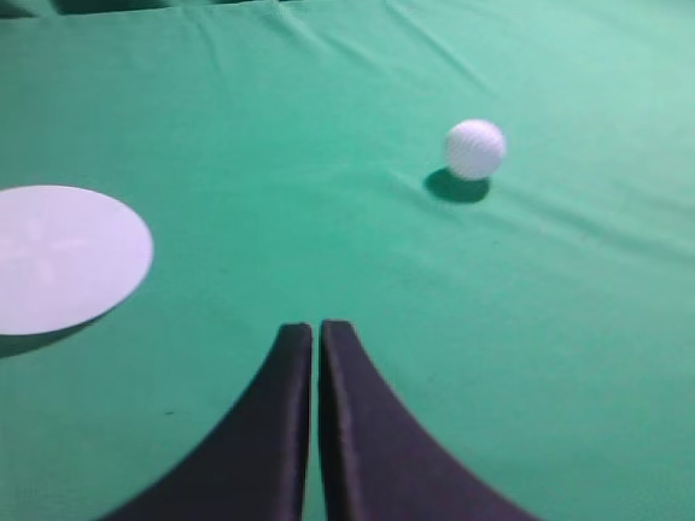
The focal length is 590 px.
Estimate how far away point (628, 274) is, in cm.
33.3
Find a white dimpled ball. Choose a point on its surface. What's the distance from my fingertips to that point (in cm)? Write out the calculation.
Where the fingertips would meet: at (320, 367), depth ≈ 12.0 cm
White dimpled ball: at (476, 146), depth ≈ 37.6 cm
Ahead = object depth − fingertip depth = 37.6 − 12.0 = 25.6 cm
Right of the fingertips ≈ 10.3 cm
Down from the fingertips ≈ -7.2 cm
Straight-line distance = √(ahead² + right² + down²) = √(25.6² + 10.3² + (-7.2)²) = 28.5 cm
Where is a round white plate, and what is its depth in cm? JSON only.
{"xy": [39, 258], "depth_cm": 32.7}
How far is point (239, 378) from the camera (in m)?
0.274
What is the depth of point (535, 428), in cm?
25.5
